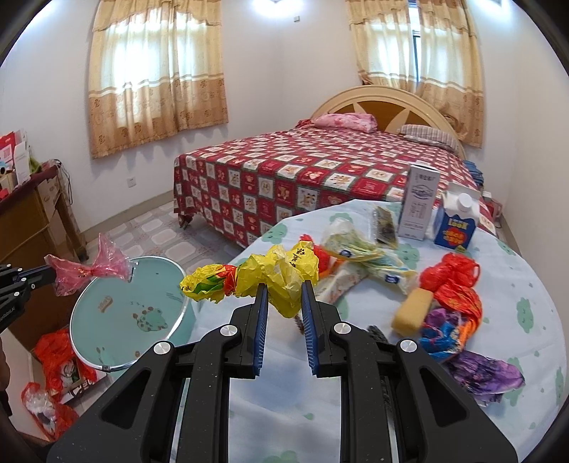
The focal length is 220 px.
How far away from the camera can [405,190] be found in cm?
32.5

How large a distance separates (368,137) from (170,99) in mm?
1845

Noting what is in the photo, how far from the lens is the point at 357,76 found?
1.985m

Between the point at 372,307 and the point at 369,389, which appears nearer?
the point at 369,389

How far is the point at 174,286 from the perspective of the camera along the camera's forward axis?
35.1cm

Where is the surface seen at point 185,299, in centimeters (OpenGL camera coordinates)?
(-12.5, -8.5, -25.7)

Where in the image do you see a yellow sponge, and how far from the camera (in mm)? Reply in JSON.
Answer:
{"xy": [414, 312], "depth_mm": 182}

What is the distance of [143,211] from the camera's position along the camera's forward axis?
191.7 cm

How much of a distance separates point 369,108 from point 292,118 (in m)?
1.140

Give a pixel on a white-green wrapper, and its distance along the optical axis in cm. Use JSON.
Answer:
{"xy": [356, 249], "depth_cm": 25.5}

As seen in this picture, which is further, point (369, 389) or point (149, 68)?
point (149, 68)

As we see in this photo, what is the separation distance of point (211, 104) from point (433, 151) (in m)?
2.199

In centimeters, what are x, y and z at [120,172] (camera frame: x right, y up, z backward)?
(-151.1, 57.1, -160.0)

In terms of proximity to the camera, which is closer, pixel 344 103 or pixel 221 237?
pixel 221 237

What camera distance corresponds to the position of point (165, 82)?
150.8cm

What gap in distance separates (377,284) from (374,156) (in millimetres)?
881

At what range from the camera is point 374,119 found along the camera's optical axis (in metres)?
2.056

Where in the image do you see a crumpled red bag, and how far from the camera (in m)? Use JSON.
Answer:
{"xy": [452, 285], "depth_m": 0.199}

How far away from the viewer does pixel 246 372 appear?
0.197 ft

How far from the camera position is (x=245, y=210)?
0.977 meters

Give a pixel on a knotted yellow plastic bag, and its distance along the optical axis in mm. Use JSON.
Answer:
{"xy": [274, 274], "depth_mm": 115}

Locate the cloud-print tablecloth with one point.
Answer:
(356, 321)

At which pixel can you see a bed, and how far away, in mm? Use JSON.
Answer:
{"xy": [320, 178], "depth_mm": 664}
